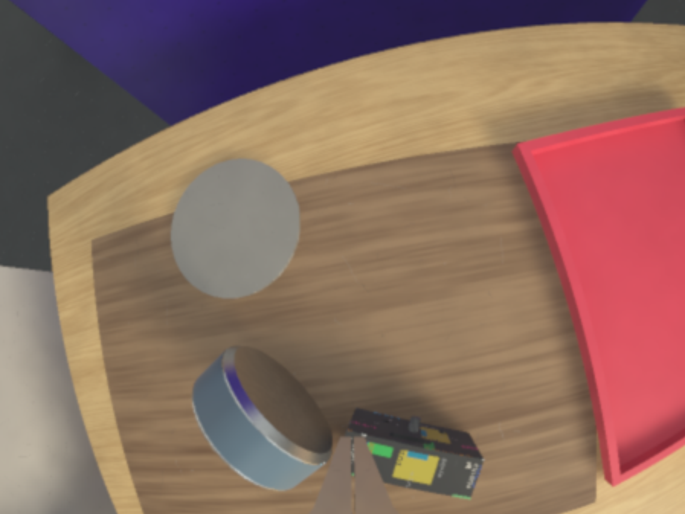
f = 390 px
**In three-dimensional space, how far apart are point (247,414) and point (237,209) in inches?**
5.8 inches

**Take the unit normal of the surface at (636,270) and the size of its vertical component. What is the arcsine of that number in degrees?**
90°

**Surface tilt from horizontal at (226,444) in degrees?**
2°

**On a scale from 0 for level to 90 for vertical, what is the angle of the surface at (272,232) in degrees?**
0°

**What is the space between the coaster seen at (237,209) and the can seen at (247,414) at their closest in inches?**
1.6 inches

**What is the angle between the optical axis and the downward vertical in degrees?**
11°

